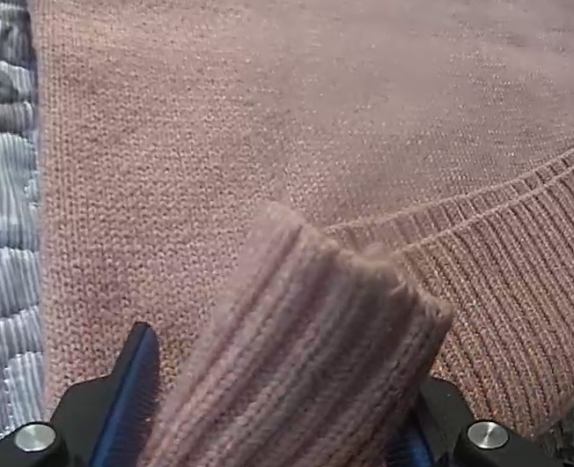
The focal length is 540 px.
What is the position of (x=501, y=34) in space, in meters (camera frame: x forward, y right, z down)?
(0.272, 0.122, -0.109)

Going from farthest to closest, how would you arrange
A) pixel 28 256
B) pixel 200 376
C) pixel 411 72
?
1. pixel 411 72
2. pixel 28 256
3. pixel 200 376

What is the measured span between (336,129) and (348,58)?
0.129 ft

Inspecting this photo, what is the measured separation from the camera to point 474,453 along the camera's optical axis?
0.247 ft

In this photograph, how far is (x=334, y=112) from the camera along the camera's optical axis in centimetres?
19.1

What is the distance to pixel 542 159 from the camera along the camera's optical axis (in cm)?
23.9

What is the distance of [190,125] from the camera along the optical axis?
163mm

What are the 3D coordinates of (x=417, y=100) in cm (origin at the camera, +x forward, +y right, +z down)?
(21.4, 5.4, -5.4)

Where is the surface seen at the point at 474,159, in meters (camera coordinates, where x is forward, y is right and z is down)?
(0.216, 0.079, -0.030)

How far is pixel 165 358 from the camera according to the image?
0.130 m

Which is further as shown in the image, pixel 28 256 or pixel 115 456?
pixel 28 256

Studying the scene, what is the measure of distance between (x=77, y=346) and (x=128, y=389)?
0.124 ft

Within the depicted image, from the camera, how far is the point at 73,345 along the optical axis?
0.403ft

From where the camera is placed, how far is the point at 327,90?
194mm

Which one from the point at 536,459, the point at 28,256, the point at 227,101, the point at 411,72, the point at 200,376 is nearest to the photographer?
the point at 536,459

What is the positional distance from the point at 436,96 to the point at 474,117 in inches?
0.88

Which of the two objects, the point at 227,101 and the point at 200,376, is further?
the point at 227,101

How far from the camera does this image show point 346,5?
0.223m

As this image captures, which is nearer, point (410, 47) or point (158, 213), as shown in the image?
point (158, 213)

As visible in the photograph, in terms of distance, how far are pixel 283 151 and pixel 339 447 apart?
0.346ft

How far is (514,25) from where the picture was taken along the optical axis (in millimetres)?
282

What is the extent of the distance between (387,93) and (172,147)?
95mm

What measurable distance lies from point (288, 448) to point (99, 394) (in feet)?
0.114
